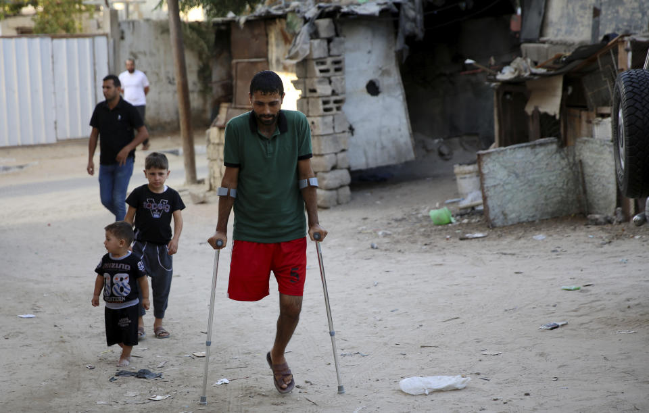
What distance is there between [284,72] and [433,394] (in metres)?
8.96

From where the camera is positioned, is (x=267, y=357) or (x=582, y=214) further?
(x=582, y=214)

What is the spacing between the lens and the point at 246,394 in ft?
13.5

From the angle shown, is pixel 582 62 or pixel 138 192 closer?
pixel 138 192

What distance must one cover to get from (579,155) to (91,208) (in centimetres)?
757

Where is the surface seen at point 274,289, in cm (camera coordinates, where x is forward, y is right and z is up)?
(700, -50, -83)

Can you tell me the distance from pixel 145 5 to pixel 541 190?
23.5m

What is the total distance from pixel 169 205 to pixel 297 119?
1690 millimetres

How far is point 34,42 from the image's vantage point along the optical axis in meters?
16.3

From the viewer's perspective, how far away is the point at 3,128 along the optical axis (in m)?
16.2

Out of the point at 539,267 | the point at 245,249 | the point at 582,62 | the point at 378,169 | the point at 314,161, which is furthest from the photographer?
the point at 378,169

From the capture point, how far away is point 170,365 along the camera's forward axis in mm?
4719

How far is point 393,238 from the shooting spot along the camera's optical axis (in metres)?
8.97

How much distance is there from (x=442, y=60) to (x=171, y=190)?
10.4 metres

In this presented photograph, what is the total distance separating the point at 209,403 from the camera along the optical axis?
3971mm

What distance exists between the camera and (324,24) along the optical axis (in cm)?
1085

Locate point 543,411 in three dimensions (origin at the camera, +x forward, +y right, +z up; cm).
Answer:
(347, 109, -102)

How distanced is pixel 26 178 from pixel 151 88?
5.77 meters

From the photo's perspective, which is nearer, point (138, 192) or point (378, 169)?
point (138, 192)

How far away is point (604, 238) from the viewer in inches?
294

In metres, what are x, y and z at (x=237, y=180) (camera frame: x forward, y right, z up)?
(3.87, -0.48, 0.15)

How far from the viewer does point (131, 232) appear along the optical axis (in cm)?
455

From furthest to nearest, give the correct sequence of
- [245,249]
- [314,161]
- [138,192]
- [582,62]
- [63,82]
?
[63,82] → [314,161] → [582,62] → [138,192] → [245,249]
